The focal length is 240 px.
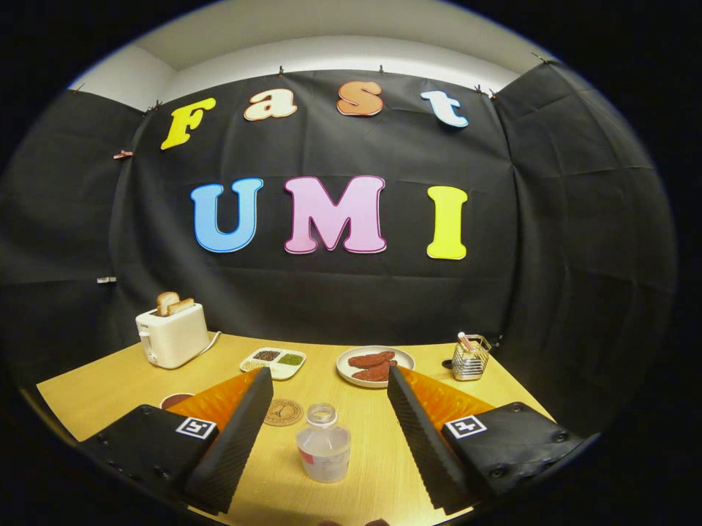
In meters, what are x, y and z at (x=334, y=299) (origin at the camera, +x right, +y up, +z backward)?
(-0.056, -0.146, -0.814)

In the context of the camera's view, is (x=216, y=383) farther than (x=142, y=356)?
No

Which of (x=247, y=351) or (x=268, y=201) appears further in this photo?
(x=268, y=201)

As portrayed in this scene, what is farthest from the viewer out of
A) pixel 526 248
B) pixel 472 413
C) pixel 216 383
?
pixel 526 248

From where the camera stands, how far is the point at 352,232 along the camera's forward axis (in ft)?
2.653

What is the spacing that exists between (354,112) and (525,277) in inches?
40.74

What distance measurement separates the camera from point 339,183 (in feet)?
2.657

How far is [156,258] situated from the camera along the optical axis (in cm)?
80.6

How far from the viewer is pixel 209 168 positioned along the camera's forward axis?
80.5 centimetres

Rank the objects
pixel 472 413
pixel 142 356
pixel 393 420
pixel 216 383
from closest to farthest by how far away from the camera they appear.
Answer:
pixel 472 413
pixel 393 420
pixel 216 383
pixel 142 356

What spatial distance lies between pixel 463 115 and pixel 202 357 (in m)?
1.521

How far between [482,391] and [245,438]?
0.540 metres

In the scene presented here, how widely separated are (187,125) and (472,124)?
1.381 metres

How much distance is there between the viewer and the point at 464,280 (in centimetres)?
81.4

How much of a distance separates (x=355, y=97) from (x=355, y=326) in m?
1.104

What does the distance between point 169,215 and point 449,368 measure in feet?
4.005

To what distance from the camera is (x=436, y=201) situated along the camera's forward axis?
0.812 meters

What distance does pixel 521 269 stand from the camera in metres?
0.797

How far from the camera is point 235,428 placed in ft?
0.210

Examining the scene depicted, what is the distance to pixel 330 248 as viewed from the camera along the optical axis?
2.655 feet

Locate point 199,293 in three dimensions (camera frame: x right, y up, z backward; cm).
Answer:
(-60.3, -13.4, -81.2)

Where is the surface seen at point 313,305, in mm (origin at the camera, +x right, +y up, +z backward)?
(-130, -168, -815)

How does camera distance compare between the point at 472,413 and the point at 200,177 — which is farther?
the point at 200,177
